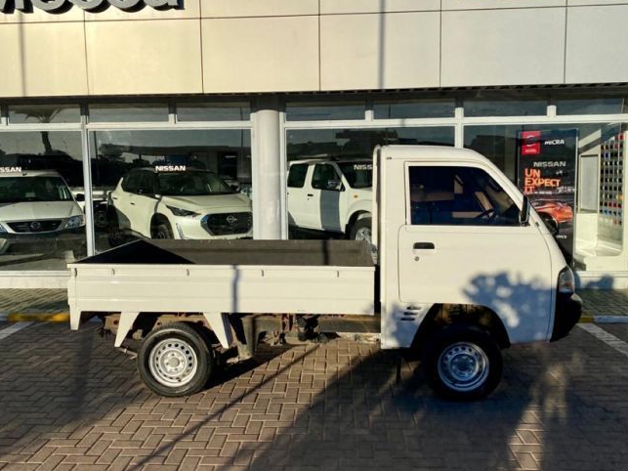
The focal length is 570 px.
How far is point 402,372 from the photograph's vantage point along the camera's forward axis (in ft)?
19.1

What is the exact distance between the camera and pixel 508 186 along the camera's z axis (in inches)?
196

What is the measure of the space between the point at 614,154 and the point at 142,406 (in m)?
8.67

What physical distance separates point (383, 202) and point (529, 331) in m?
1.68

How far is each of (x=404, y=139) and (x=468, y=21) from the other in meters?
2.07

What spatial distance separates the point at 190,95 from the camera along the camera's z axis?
9.25m

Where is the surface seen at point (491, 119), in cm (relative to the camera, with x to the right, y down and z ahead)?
(294, -191, 956)

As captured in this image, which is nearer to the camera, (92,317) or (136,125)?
(92,317)

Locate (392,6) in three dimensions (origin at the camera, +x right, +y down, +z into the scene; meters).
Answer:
(1.15, -3.36, 8.44)

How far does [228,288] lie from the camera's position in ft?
16.2

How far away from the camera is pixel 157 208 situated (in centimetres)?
990

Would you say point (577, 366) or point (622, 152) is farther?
point (622, 152)

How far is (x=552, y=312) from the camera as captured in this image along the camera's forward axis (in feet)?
16.2

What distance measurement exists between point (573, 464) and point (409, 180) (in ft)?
8.17

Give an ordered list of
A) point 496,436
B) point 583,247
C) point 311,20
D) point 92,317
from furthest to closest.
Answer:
point 583,247, point 311,20, point 92,317, point 496,436

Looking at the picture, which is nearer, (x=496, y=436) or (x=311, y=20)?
(x=496, y=436)

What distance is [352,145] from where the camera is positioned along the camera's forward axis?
9.72m

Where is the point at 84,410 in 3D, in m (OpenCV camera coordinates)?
(-2.00, 1.53, 4.94)

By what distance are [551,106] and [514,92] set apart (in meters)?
0.67

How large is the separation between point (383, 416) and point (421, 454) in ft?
2.18

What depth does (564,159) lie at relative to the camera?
9.87 meters

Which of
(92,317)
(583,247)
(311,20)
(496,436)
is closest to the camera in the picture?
(496,436)

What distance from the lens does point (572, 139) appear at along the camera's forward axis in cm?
977
